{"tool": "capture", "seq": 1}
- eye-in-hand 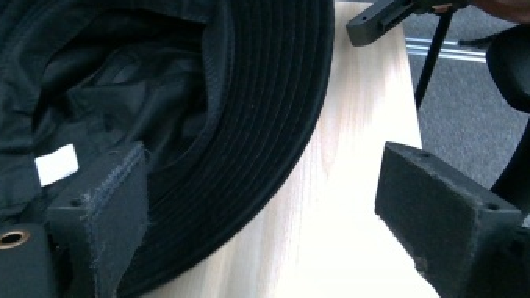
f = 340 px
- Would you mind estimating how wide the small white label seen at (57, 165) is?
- 3.0 cm, roughly.
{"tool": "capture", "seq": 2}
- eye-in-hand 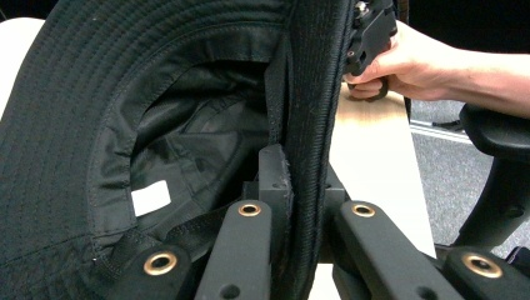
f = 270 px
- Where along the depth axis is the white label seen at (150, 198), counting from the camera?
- The white label seen at (150, 198) sits about 22.6 cm away.
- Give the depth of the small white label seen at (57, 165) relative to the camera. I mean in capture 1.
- It's roughly 24.5 cm from the lens.
